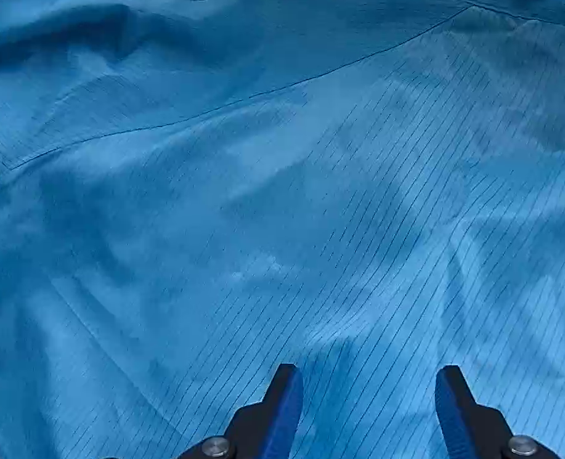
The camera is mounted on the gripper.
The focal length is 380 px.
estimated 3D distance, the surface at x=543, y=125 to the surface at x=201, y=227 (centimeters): 20.8
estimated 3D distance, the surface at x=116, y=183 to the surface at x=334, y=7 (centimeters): 21.0
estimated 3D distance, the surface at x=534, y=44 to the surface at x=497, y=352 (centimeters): 20.5
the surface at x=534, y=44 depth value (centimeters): 19.2
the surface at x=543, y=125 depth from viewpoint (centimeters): 18.1
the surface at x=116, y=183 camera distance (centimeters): 24.8
